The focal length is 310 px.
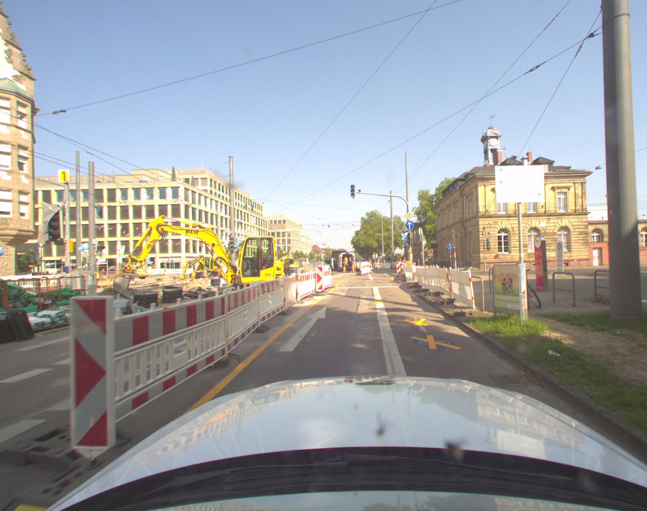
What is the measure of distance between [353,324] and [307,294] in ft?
20.6

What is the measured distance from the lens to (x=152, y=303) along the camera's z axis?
455 inches

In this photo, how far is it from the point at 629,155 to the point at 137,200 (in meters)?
81.8

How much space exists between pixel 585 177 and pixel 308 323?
3859 cm

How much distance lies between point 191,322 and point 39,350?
3.81 meters

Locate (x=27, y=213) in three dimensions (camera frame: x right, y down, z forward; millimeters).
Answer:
(-23611, -3315, 28732)

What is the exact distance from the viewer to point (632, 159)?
505cm

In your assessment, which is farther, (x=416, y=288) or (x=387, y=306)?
(x=416, y=288)

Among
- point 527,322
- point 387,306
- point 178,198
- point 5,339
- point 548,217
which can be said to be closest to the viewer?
point 527,322

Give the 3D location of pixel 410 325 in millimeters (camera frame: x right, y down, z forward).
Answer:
(1981, 1546, 6753)

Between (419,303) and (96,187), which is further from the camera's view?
(96,187)

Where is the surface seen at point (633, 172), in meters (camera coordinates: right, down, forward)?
(5.74, -1.52, 5.03)

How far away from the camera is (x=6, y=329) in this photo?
6.88 metres

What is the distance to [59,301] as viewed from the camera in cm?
1016

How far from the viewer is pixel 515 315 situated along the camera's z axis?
5.95 meters

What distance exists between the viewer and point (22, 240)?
28.9 meters

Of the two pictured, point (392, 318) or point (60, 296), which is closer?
point (392, 318)

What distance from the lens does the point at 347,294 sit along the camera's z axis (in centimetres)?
1339

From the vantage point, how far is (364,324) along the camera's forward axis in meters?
7.04

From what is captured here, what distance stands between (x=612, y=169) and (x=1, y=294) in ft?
46.1

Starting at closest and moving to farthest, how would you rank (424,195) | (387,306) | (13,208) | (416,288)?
(387,306) < (416,288) < (13,208) < (424,195)

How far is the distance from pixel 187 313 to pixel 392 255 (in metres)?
51.0

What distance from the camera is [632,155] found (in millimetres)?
5052
